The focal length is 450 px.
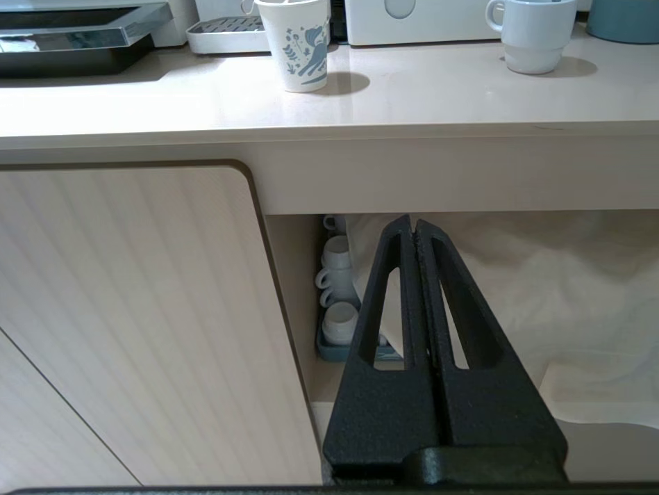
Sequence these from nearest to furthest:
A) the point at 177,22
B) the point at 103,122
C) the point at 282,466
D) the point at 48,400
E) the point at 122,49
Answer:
the point at 103,122 → the point at 122,49 → the point at 177,22 → the point at 48,400 → the point at 282,466

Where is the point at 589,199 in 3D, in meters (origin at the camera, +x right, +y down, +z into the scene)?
(0.280, -0.053, 0.462)

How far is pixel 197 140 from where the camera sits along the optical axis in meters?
0.465

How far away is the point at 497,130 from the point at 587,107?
98mm

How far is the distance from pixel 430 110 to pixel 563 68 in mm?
199

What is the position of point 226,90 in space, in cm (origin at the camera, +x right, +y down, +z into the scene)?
(-11.7, -18.1, 53.6)

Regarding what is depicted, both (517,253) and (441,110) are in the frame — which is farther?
(517,253)

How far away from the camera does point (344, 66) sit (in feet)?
1.873

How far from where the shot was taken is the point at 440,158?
448 millimetres

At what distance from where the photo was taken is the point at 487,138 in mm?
428

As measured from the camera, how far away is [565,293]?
2.235 feet

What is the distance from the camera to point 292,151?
464 mm

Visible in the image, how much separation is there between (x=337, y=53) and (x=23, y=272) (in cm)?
49.3

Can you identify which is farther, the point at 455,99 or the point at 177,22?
the point at 177,22

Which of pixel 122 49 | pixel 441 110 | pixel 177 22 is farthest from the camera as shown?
pixel 177 22

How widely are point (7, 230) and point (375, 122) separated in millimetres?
453

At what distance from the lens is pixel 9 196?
536mm

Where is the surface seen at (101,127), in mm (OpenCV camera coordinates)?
(-228, -121, 483)

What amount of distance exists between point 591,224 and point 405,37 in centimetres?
43.1

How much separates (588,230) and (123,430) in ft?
2.930

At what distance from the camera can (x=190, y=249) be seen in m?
0.552

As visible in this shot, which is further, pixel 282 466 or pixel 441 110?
pixel 282 466

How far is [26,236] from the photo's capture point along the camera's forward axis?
57.4 centimetres
